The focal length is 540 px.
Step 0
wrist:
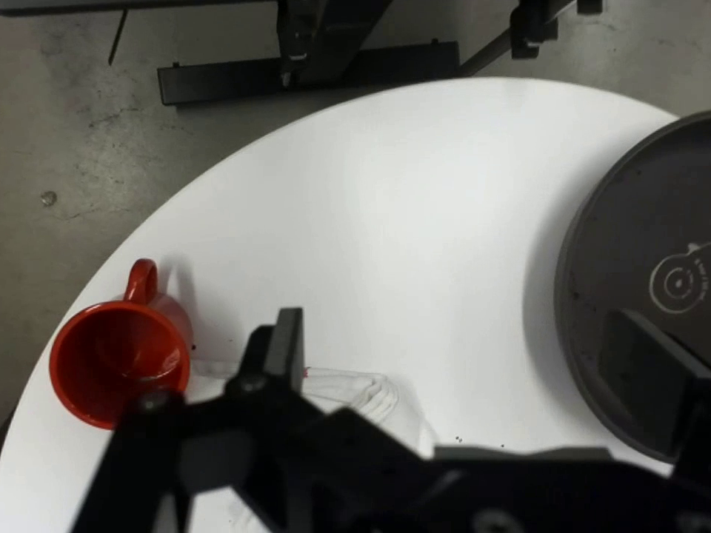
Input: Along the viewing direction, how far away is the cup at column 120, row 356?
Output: 42.4cm
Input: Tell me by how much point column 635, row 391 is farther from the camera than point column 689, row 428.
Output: 4.7cm
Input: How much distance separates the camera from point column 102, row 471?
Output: 9.0cm
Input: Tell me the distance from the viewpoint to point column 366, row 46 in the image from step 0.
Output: 112.3cm
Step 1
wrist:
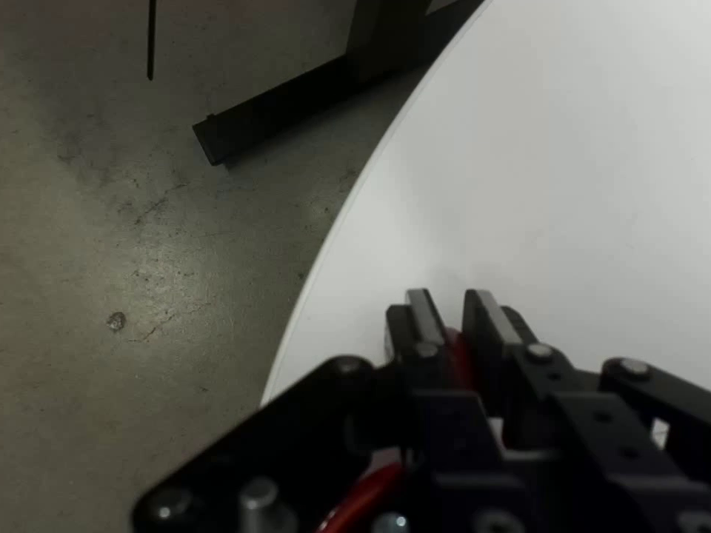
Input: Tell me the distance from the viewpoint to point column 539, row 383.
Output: 11.8cm
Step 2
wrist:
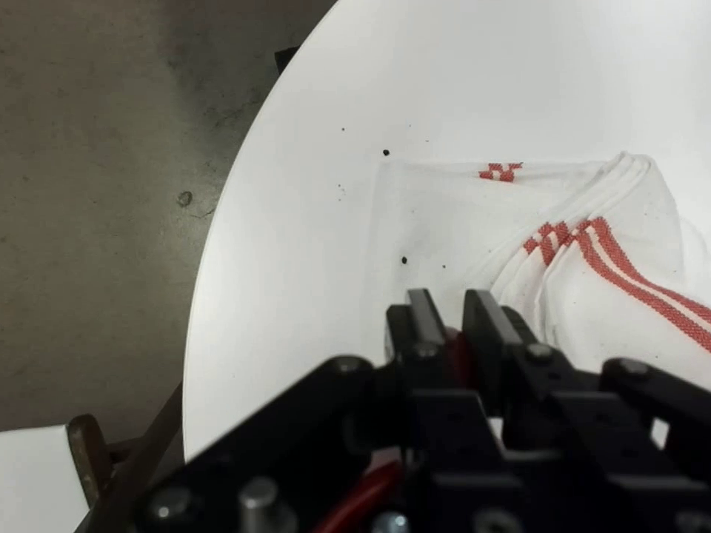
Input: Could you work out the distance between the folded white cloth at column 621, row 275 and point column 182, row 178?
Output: 96.6cm
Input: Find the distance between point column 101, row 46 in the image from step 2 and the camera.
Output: 113.8cm
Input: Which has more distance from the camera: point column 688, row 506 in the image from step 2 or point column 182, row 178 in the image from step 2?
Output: point column 182, row 178 in the image from step 2
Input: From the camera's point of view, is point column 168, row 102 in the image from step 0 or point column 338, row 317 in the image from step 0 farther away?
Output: point column 168, row 102 in the image from step 0
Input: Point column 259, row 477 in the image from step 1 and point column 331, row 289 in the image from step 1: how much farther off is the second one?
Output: 11.4cm
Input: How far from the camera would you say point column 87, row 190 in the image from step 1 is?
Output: 89.9cm
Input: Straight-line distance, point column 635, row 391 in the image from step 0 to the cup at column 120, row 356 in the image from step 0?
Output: 38.3cm
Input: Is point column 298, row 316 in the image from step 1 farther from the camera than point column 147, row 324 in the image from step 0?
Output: nope
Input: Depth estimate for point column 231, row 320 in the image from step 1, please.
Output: 92.2cm
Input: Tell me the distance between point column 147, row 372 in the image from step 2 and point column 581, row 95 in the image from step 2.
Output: 102.1cm
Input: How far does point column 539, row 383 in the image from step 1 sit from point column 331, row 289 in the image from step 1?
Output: 10.0cm
